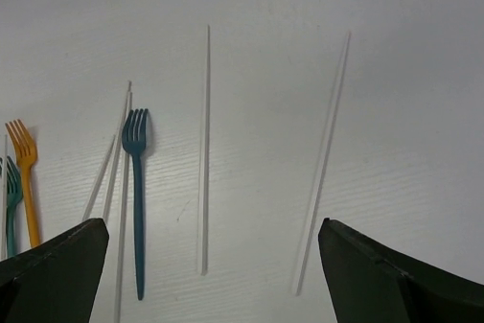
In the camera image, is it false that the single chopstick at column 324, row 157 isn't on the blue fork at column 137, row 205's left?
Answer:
no
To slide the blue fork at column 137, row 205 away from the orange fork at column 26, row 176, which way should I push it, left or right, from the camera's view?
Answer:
right
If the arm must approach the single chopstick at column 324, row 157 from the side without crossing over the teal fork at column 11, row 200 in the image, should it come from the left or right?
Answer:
right
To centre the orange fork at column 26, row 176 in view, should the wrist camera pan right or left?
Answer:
left
